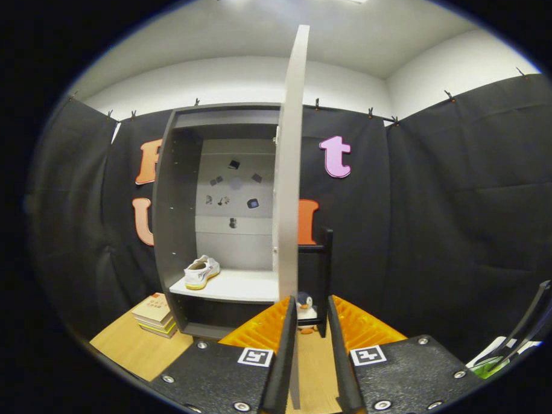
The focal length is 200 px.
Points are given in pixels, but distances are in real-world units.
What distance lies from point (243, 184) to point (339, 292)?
829mm

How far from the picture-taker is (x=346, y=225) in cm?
100.2

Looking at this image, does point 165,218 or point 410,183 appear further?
point 410,183

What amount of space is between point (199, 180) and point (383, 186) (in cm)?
96.0

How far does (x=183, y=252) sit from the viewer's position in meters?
0.560

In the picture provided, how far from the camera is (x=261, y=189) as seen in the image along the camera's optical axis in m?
0.697

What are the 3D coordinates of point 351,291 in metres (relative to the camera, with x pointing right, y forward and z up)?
(0.413, 0.968, -0.551)

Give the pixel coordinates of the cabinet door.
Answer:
(288, 172)

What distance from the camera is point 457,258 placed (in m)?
0.619

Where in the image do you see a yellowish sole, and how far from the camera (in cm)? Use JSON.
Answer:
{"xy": [195, 288], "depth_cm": 44.9}

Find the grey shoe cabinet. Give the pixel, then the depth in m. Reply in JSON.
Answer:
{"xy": [177, 221], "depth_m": 0.533}

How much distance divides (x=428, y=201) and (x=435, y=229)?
0.179 meters

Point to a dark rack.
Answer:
[547,296]

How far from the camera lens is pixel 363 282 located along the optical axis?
97.7 cm

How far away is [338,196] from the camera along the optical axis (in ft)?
3.346

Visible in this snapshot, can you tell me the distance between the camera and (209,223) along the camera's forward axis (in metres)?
0.680

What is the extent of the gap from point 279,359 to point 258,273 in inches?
23.42

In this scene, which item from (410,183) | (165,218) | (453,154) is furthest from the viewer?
(410,183)

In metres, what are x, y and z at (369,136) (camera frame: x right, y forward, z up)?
(0.554, 1.048, 0.514)

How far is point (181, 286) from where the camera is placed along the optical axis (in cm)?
45.8

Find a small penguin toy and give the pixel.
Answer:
[304,303]

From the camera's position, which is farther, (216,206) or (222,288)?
(216,206)

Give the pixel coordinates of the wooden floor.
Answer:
(135, 349)
